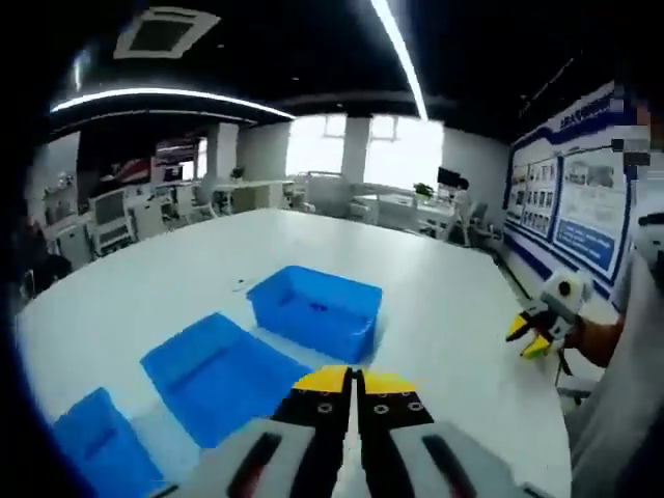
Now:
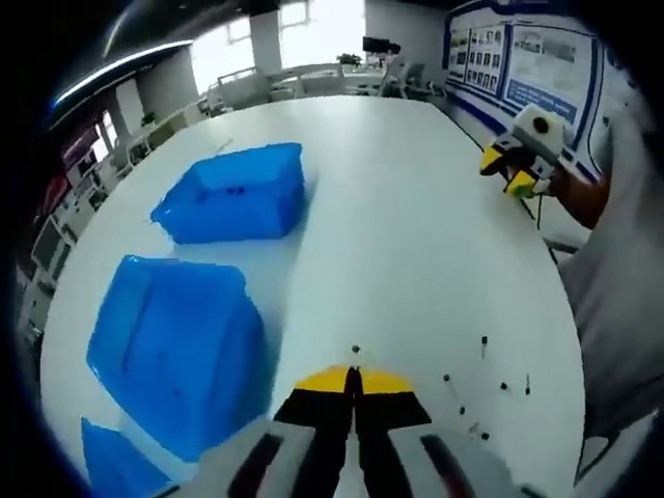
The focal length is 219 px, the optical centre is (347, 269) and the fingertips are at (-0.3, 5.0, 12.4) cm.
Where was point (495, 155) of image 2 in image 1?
[521, 322]
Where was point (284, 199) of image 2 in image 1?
[360, 336]
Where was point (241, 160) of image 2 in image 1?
[330, 283]
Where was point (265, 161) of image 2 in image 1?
[349, 293]
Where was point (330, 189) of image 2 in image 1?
[393, 334]
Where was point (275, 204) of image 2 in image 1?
[352, 337]
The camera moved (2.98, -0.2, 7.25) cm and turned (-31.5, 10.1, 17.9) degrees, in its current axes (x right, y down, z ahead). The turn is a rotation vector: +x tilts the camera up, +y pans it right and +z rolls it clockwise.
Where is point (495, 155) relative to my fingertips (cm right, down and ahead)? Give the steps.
Same point in image 1: (521, 322)
Lens distortion: too large to triangulate
Depth by eye ~ 18.3 cm
Right of the camera ~ 17.0 cm
Down from the camera ~ -13.2 cm
Offset = (right, down, depth) - fingertips = (17.0, -13.2, 18.3) - (-0.3, 5.0, 12.4) = (17.3, -18.2, 5.9) cm
If I closed now, would that point be between the fingertips? no
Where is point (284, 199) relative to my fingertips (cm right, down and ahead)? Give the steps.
Same point in image 1: (360, 336)
Lens distortion: too large to triangulate
Depth by eye ~ 17.8 cm
Right of the camera ~ -5.5 cm
Down from the camera ~ -6.1 cm
Offset = (right, down, depth) - fingertips = (-5.5, -6.1, 17.8) - (-0.3, 5.0, 12.4) = (-5.2, -11.1, 5.4) cm
If I closed now, would that point be between the fingertips? no
